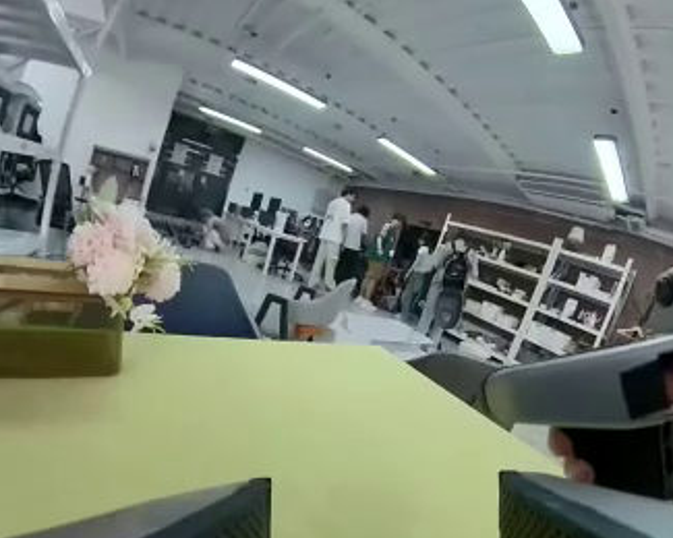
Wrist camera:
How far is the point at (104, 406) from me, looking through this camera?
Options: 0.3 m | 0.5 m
0.3 m
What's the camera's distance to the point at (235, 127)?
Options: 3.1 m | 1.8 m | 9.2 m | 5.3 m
5.3 m
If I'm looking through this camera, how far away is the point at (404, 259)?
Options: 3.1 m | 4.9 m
4.9 m
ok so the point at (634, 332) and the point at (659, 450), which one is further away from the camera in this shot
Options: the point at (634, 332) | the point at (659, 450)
the point at (634, 332)
